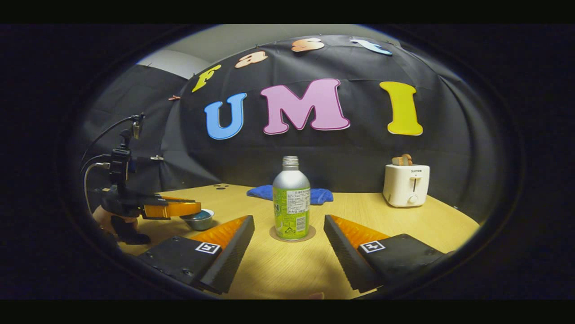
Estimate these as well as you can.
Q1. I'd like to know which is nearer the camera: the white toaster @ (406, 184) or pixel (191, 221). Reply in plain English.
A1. Between the white toaster @ (406, 184) and pixel (191, 221), the one more in the foreground is pixel (191, 221).

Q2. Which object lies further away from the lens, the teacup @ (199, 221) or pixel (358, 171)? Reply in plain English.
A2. Ranking the teacup @ (199, 221) and pixel (358, 171) by depth, the farther comes out as pixel (358, 171).

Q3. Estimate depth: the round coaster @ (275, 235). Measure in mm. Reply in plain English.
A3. From the lens, the round coaster @ (275, 235) is about 267 mm away.

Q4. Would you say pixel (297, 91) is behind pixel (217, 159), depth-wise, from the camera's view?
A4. nope

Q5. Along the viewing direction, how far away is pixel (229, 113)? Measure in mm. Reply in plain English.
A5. Pixel (229, 113) sits 667 mm from the camera.

